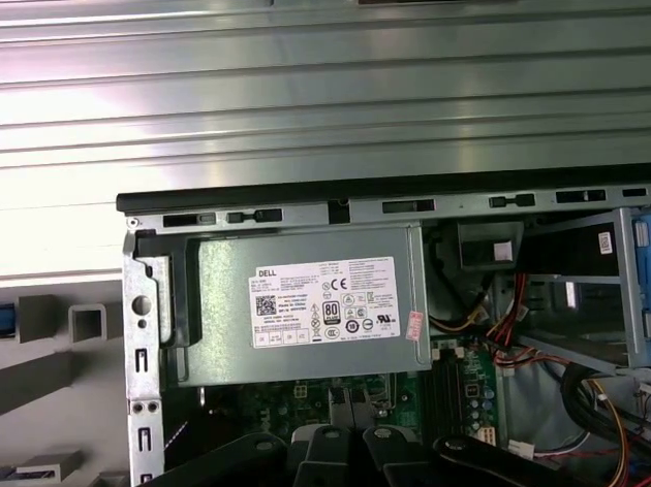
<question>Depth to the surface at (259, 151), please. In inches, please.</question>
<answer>15.0in from the camera.</answer>
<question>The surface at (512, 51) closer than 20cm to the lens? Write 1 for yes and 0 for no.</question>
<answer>0</answer>
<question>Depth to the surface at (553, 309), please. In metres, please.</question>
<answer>I'd estimate 0.366m.</answer>
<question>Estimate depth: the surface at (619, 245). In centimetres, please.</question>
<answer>Looks like 21.7cm.</answer>
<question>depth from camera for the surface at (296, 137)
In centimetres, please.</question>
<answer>Approximately 38.4cm.</answer>
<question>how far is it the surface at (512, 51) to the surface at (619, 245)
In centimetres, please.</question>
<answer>Roughly 25.9cm in a straight line.</answer>
